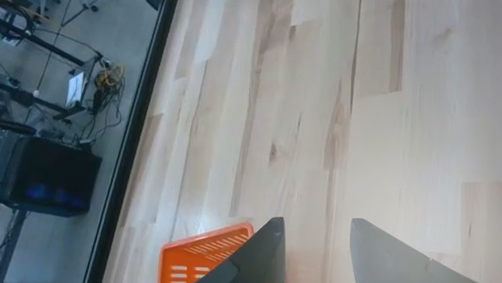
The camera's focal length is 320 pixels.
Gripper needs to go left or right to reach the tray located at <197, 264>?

Left

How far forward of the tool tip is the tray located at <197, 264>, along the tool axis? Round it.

6 inches

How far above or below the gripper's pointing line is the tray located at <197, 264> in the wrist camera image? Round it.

5 inches down

